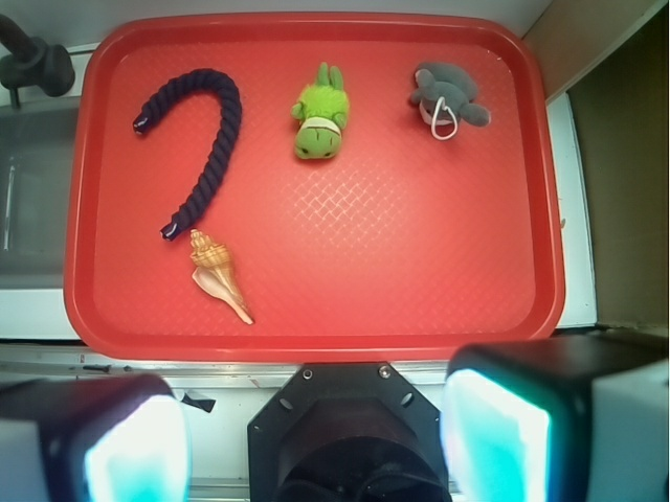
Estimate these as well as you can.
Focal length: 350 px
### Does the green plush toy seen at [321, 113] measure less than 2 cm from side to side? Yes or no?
no

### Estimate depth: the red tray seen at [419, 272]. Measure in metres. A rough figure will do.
0.28

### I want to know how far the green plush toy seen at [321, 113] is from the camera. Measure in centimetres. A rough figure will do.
26

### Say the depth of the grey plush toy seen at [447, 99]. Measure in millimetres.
251

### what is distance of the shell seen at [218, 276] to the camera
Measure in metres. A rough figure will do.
0.26

